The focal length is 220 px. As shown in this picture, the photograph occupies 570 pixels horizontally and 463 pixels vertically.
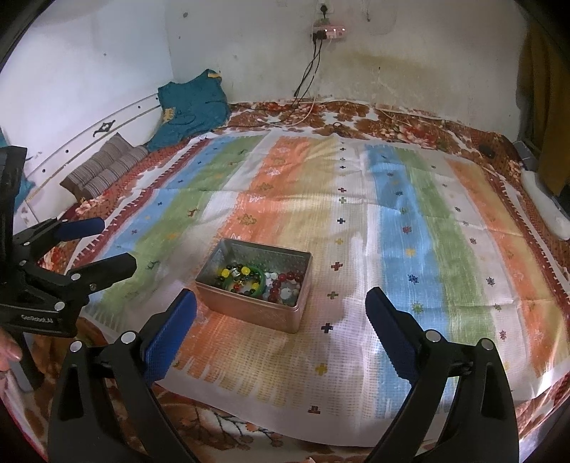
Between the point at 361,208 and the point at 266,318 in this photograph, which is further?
the point at 361,208

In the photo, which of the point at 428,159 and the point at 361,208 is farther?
the point at 428,159

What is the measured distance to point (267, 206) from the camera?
47.4 centimetres

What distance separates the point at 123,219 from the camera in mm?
476

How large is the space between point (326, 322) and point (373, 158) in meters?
0.54

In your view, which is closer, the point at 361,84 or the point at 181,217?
the point at 181,217

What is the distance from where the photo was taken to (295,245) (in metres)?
0.40

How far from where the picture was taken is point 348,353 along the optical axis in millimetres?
233

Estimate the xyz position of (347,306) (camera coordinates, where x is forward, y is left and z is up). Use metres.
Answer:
(0.283, -0.086, -0.102)

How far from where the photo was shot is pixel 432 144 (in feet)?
2.33

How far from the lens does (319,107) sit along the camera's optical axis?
0.94 meters

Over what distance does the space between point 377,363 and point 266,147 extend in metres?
0.68

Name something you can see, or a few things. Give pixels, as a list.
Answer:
- green bangle (263, 276)

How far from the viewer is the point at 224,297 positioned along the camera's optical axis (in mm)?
258

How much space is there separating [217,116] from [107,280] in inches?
41.35

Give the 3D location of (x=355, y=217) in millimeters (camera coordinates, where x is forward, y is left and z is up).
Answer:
(426, -142, 32)

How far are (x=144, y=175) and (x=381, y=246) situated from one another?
2.578ft

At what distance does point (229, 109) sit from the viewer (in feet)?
3.30
